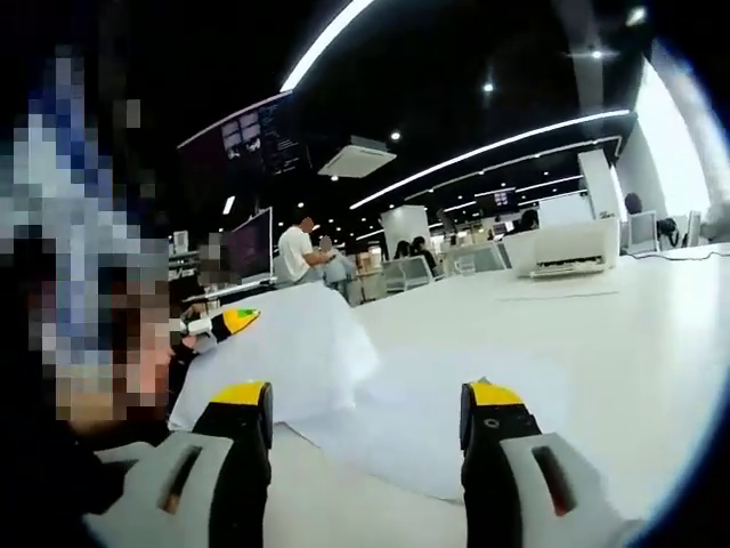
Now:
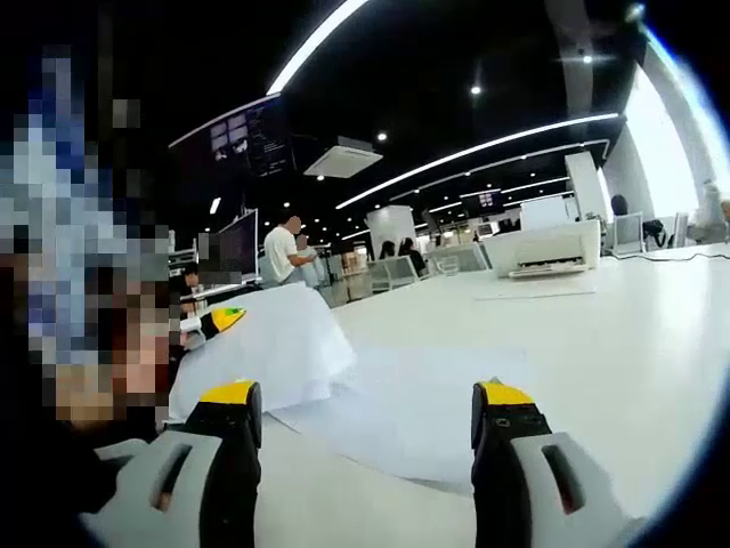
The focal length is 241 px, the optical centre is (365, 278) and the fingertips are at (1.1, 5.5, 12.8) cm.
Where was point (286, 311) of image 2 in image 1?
[303, 311]
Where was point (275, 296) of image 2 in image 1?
[291, 295]
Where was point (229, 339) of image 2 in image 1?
[242, 342]
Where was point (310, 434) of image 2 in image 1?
[330, 448]
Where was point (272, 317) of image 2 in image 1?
[288, 318]
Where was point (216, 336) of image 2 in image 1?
[228, 338]
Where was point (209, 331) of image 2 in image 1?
[220, 333]
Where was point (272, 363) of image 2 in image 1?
[287, 367]
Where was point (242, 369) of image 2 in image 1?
[255, 373]
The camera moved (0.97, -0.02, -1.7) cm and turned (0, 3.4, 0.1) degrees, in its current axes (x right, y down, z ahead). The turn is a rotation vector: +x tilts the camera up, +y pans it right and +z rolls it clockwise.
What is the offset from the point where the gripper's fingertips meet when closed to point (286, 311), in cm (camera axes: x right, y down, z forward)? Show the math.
Same point in image 1: (303, 311)
Lens distortion: small
Without the rotation = (303, 311) rotated by (0, -3.4, -0.1) degrees = (288, 312)
Shift in x = 288 − 286 = 2 px, too small to triangulate
Depth by eye ≈ 28.8 cm
Right of the camera ≈ -9.8 cm
Down from the camera ≈ 4.1 cm
Offset = (right, down, depth) − fingertips = (-9.8, 4.1, 28.8) − (1.1, 5.5, 12.8) = (-10.9, -1.4, 16.0) cm
Between the fingers? no
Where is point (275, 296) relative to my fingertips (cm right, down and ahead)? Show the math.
Same point in image 1: (291, 295)
Lens distortion: small
Without the rotation = (291, 295) rotated by (0, -3.4, -0.1) degrees = (275, 295)
Shift in y = 295 − 296 = -1 px, too small to triangulate
Depth by eye ≈ 33.7 cm
Right of the camera ≈ -13.3 cm
Down from the camera ≈ 2.7 cm
Offset = (right, down, depth) − fingertips = (-13.3, 2.7, 33.7) − (1.1, 5.5, 12.8) = (-14.4, -2.8, 20.9) cm
Between the fingers? no
